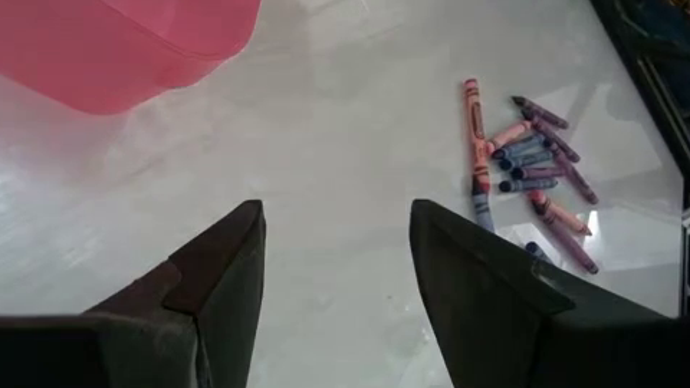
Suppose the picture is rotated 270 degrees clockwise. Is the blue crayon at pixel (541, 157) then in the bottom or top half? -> top
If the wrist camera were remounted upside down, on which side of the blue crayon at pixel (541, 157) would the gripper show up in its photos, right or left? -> right
